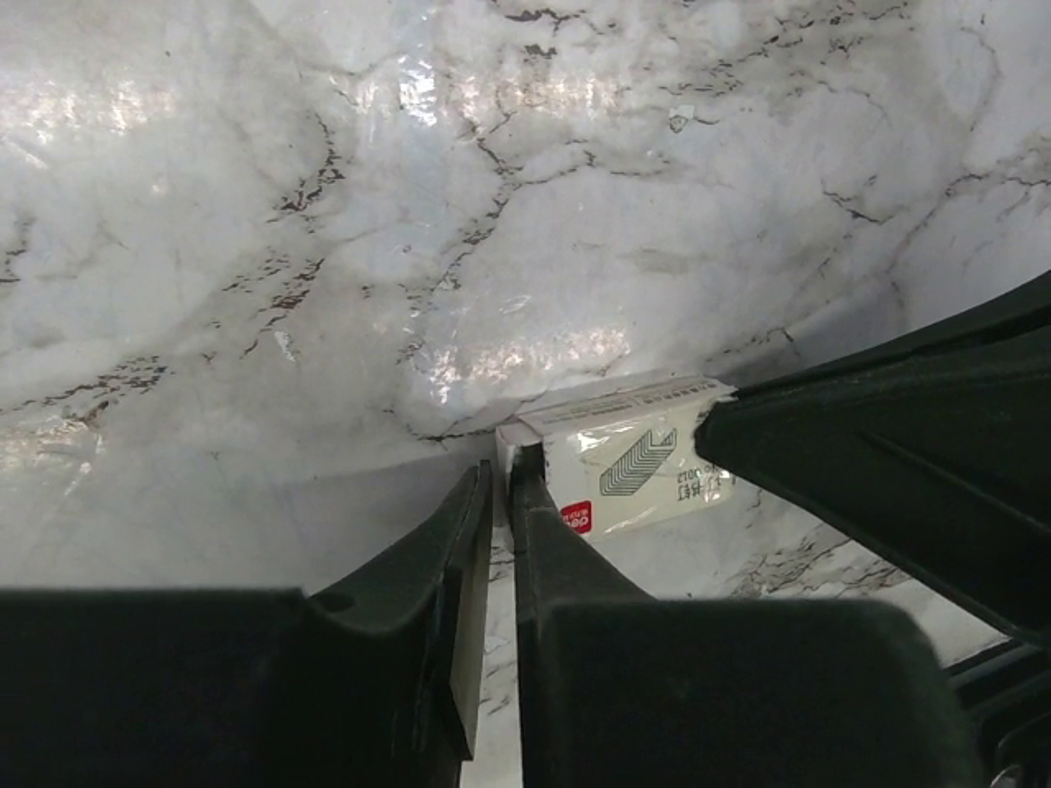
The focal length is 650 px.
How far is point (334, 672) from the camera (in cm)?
4.5
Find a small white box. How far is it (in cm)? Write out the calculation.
Pixel: (621, 467)
Endpoints: (609, 391), (639, 526)
Size in the image = √((639 - 609)² + (526 - 391)²) = 138 px
Real size ≈ 3.4 cm
Distance from the camera = focal length × real size / size in the image = 650 × 3.4 / 138 = 16.0 cm
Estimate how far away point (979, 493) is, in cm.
13.2
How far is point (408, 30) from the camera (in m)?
0.12
